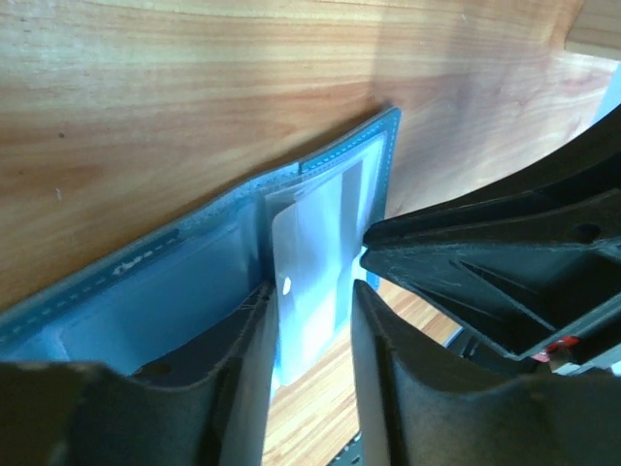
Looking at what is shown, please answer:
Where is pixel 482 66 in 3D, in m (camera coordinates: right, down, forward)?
(0.090, -0.086, 0.216)

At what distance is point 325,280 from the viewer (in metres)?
0.17

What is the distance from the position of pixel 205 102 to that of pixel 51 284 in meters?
0.05

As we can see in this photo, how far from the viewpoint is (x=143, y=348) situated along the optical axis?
11.1 cm

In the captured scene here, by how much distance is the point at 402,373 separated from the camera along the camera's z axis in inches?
2.77

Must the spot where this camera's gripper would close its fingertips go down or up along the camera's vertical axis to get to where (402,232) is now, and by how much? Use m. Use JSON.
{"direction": "up", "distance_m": 0.019}

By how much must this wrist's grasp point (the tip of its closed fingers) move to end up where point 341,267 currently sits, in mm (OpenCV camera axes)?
(12, -5, 23)

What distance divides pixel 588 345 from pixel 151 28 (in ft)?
0.62

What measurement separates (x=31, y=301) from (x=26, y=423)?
0.232ft

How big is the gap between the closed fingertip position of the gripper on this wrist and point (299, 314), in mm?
17

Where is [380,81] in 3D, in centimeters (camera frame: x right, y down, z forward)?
(2.6, -5.6, 15.3)

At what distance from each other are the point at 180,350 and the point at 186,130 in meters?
0.05

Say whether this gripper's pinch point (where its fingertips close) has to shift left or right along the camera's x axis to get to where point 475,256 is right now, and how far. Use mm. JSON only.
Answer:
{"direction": "right", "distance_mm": 62}

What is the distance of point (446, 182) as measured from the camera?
24.6cm

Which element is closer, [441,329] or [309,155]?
[309,155]

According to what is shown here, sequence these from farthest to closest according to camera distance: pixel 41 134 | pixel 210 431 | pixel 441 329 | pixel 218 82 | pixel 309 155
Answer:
pixel 441 329 → pixel 309 155 → pixel 218 82 → pixel 41 134 → pixel 210 431

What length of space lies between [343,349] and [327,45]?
164 millimetres

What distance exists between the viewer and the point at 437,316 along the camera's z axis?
1.197 ft

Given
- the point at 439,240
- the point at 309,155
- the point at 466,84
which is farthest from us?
the point at 466,84

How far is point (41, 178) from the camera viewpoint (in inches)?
3.22

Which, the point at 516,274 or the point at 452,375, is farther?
the point at 516,274

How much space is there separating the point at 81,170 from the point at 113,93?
17 mm

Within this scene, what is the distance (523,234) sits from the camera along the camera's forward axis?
146mm

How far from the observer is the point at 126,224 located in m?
0.10

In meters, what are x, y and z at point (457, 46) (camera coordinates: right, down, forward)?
(0.066, -0.083, 0.186)

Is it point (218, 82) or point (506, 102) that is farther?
point (506, 102)

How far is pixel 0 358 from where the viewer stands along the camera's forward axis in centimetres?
8.5
